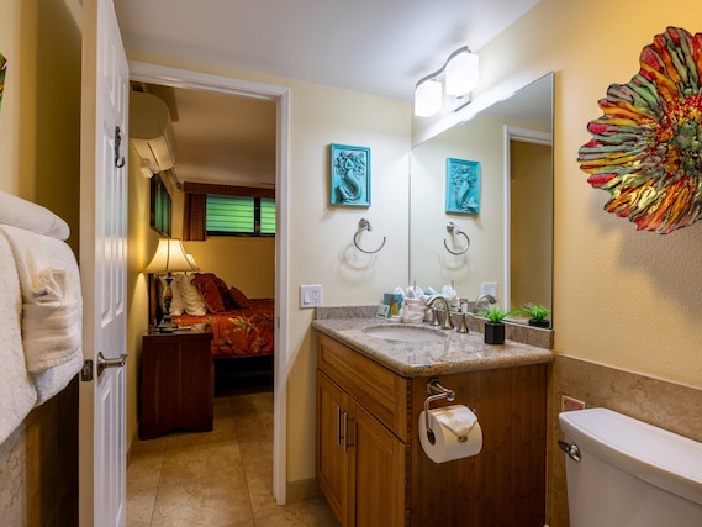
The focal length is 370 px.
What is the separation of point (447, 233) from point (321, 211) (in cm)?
70

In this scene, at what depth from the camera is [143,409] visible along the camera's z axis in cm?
263

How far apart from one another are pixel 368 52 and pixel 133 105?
59.0 inches

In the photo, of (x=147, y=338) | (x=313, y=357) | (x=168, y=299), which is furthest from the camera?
(x=168, y=299)

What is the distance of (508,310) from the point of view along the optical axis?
160 centimetres

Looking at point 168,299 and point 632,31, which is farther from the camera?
point 168,299

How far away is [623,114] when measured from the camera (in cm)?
102

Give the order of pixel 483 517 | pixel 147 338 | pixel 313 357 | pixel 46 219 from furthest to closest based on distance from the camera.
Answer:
pixel 147 338
pixel 313 357
pixel 483 517
pixel 46 219

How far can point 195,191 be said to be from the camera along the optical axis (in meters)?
5.02

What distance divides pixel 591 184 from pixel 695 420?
0.68 m

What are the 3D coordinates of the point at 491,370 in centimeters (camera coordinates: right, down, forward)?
(48, 36, 125)

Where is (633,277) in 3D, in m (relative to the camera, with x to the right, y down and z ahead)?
(0.83, 0.04, 1.09)

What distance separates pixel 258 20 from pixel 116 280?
1208 mm

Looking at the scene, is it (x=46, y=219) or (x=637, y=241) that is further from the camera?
(x=637, y=241)

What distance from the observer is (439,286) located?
2.06m

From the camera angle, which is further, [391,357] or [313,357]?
[313,357]

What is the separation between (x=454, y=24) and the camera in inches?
60.7

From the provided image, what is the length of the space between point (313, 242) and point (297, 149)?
0.51m

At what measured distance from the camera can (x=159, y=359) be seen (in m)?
2.69

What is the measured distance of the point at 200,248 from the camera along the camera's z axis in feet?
16.9

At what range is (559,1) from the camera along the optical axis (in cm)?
132

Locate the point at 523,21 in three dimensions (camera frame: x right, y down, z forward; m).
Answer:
(0.69, -0.96, 1.48)

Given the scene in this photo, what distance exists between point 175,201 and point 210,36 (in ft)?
12.4
